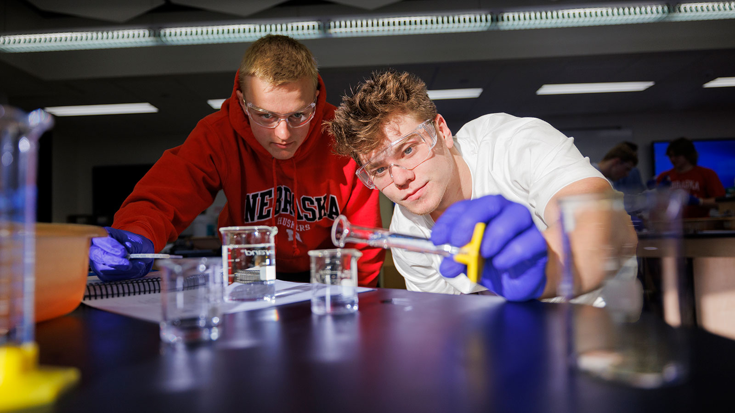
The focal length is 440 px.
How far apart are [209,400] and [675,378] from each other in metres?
0.41

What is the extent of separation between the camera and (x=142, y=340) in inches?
24.2

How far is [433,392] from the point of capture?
1.24ft

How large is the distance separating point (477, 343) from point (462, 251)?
0.20m

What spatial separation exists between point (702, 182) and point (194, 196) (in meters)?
6.47

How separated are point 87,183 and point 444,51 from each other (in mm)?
7244

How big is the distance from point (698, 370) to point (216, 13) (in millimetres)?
5387

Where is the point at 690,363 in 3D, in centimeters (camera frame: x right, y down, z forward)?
(32, 15, 43)

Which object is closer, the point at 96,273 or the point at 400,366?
the point at 400,366

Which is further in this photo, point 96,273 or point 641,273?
point 96,273

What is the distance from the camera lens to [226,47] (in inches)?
197

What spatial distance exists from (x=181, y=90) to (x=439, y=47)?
332cm

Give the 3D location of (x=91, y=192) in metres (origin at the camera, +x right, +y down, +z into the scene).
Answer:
(-5.29, -0.27, 8.34)

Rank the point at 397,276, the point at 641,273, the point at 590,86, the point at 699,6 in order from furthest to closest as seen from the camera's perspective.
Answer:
the point at 590,86 → the point at 699,6 → the point at 397,276 → the point at 641,273

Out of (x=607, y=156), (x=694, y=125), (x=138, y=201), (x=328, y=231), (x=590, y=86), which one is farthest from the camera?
(x=694, y=125)

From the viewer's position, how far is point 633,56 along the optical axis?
5.02 m

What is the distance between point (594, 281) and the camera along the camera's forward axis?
0.49 metres

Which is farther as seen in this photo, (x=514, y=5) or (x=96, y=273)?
(x=514, y=5)

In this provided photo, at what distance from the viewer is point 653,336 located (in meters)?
0.43

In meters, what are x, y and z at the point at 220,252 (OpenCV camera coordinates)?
(-1.18, 0.37, 3.49)

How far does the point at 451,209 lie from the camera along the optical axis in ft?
2.57

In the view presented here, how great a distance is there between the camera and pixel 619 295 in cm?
46

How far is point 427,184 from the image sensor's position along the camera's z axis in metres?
1.34
